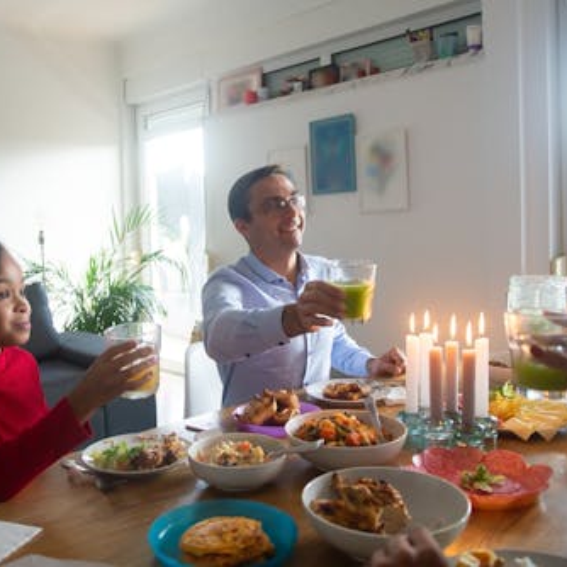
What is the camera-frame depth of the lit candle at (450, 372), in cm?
131.9
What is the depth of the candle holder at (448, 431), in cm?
125.1
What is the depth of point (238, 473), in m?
1.024
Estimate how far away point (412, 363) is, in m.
1.320
